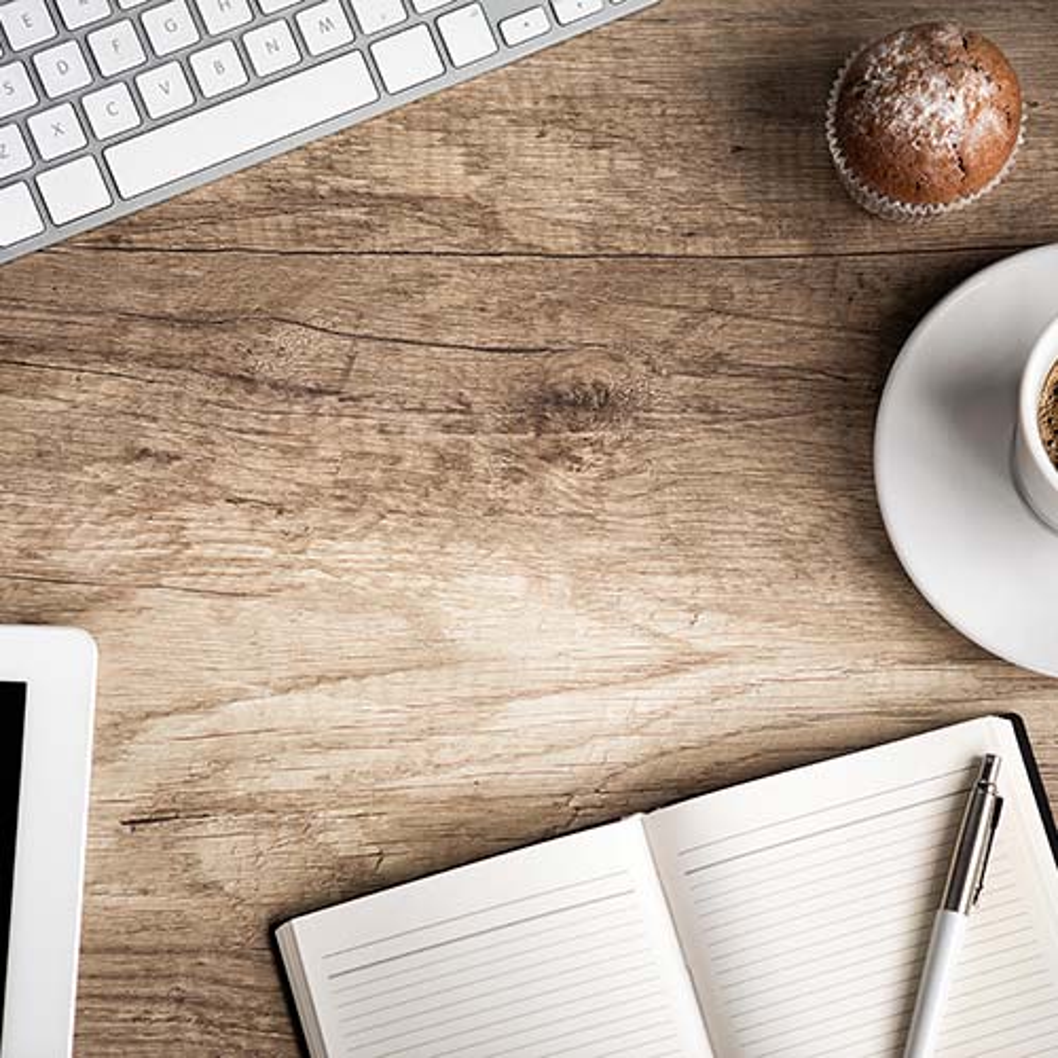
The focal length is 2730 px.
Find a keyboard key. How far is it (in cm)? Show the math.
Position in the image: (240, 125)
Edges: (113, 174), (369, 75)
Span in pixels = √((369 - 113)² + (174 - 75)²) = 274 px
True span ≈ 9.2 cm
Depth = focal length · true span / span in pixels = 2730 · 9.2 / 274 = 91.7 cm
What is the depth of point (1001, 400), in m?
0.915
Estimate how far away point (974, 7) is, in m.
0.938
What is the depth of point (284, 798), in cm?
91.0
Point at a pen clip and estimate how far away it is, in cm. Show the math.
Position in the image: (987, 853)
Edges: (972, 906), (1001, 798)
Span in pixels = √((1001 - 972)² + (906 - 798)²) = 112 px
True span ≈ 3.7 cm
Depth = focal length · true span / span in pixels = 2730 · 3.7 / 112 = 90.2 cm
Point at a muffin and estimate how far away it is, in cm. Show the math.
Position in the image: (925, 121)
Edges: (849, 191), (999, 51)
Span in pixels = √((999 - 849)² + (191 - 51)²) = 205 px
True span ≈ 6.7 cm
Depth = focal length · true span / span in pixels = 2730 · 6.7 / 205 = 89.2 cm
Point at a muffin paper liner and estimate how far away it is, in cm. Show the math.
Position in the image: (883, 199)
Edges: (828, 138), (974, 202)
Span in pixels = √((974 - 828)² + (202 - 138)²) = 159 px
True span ≈ 5.4 cm
Depth = focal length · true span / span in pixels = 2730 · 5.4 / 159 = 92.7 cm
